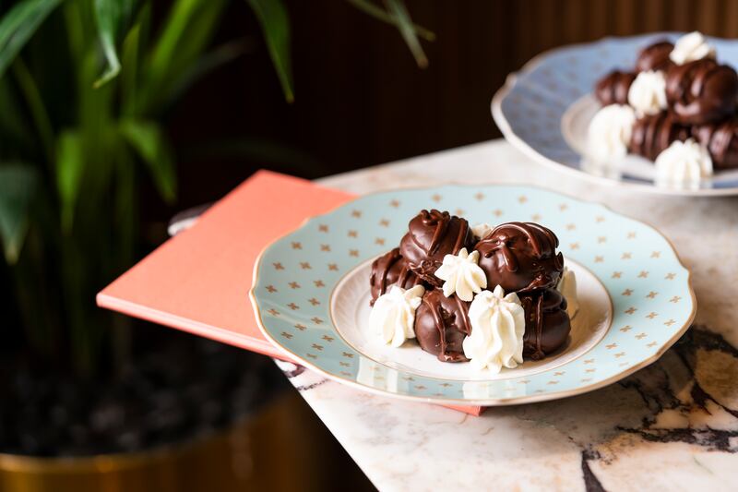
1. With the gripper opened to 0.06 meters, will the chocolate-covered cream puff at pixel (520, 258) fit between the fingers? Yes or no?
Yes
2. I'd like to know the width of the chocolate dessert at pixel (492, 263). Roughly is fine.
~0.09 meters
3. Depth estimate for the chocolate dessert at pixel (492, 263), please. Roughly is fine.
~0.69 meters
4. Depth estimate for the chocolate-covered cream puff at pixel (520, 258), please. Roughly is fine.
~0.68 meters
